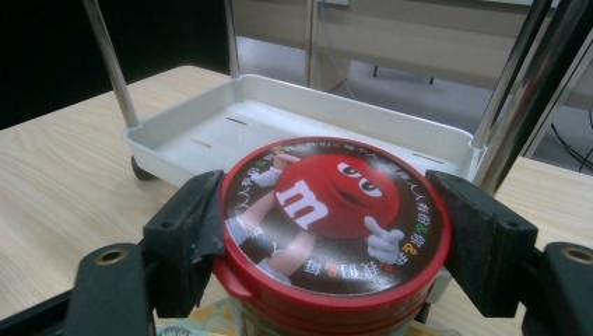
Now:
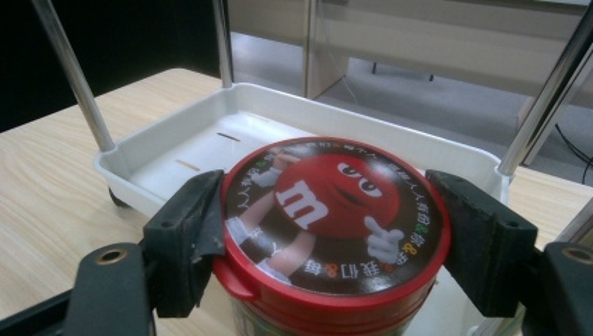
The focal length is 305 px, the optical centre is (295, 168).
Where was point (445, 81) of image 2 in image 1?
[445, 85]
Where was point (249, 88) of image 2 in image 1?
[255, 79]
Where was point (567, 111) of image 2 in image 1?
[562, 112]
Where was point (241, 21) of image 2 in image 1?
[245, 26]
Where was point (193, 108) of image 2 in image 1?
[206, 95]
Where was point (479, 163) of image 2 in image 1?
[457, 140]
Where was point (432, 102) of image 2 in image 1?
[432, 105]
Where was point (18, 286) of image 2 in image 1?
[59, 240]
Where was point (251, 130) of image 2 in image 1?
[256, 116]
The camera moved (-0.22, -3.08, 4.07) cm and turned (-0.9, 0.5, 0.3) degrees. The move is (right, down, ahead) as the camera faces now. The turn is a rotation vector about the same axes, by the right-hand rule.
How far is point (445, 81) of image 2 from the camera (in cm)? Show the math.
Same point in image 1: (445, 85)
Lens distortion: small
Corrected for the turn = (445, 85) rotated by (0.9, -0.5, -0.3) degrees = (442, 79)
Disparity in x = 442 − 445 = -3 px, too small to triangulate
Depth ≈ 222.9 cm
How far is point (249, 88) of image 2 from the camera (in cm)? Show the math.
Same point in image 1: (255, 79)
Lens distortion: small
Corrected for the turn = (255, 79) rotated by (0.9, -0.5, -0.3) degrees = (252, 74)
Disparity in y = 74 − 88 = -14 px
Pixels from centre = 74 − 168 = -94 px
Depth = (focal length × move down − pixels from centre × move ahead) / disparity = (305 × (-3.08) − (-94) × 4.07) / (-14) = (-939.4 − (-382.58)) / (-14) = -556.82 / (-14) = 39.8 cm
